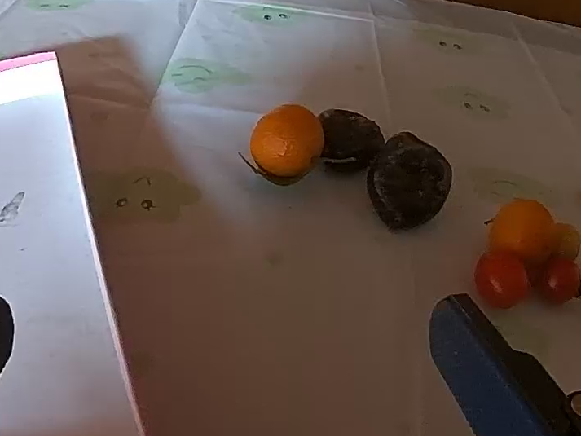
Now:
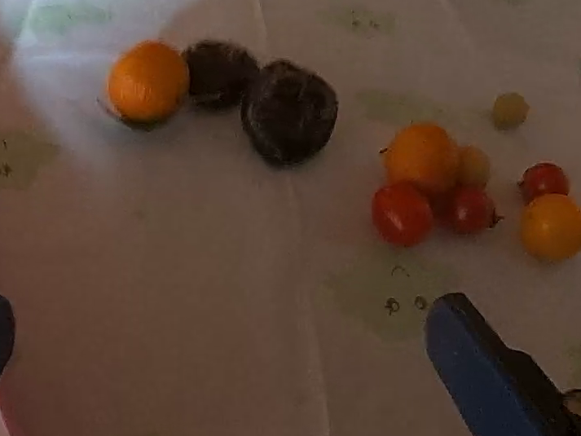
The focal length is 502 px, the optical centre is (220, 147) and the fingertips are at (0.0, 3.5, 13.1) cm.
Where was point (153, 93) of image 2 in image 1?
[293, 151]
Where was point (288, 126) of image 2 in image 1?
[409, 193]
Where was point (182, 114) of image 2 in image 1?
[314, 173]
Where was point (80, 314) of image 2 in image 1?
[215, 338]
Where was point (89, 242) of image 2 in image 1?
[226, 276]
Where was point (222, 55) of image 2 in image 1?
[353, 124]
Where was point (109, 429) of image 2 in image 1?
out of view
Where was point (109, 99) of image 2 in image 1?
[250, 153]
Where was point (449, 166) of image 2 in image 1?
[545, 239]
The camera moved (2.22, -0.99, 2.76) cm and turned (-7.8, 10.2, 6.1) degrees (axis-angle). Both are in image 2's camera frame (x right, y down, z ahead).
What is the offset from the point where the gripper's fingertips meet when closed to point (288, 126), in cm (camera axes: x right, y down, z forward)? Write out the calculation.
Match in image 1: (409, 193)
Lens distortion: too large to triangulate
Depth ≈ 24.0 cm
Right of the camera = (x - centre x) × depth / focal length = (288 - 220) × 24.0 / 502 = 3.3 cm
Down from the camera = (y - centre y) × depth / focal length = (126 - 147) × 24.0 / 502 = -1.0 cm
Offset = (right, down, depth) - fingertips = (3.3, -1.0, 24.0) - (0.0, 3.5, 13.1) = (3.3, -4.5, 10.9) cm
Between the fingers? no
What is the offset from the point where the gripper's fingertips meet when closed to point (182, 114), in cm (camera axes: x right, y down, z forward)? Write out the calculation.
Match in image 1: (314, 173)
Lens distortion: small
With the camera's turn undone = (314, 173) rotated by (7.8, -10.2, -6.1) degrees = (222, 99)
Shift in x = 222 - 182 = 40 px
Pixels from centre = 222 - 220 = 2 px
Depth = (focal length × move right - pixels from centre × move ahead) / shift = (502 × 2.22 - 2 × 2.76) / 40 = (1114.44 - 5.52) / 40 = 1108.92 / 40 = 27.7 cm
Right of the camera = (x - centre x) × depth / focal length = (182 - 220) × 27.7 / 502 = -2.1 cm
Down from the camera = (y - centre y) × depth / focal length = (114 - 147) × 27.7 / 502 = -1.8 cm
Offset = (right, down, depth) - fingertips = (-2.1, -1.8, 27.7) - (0.0, 3.5, 13.1) = (-2.1, -5.3, 14.6) cm
Between the fingers? no
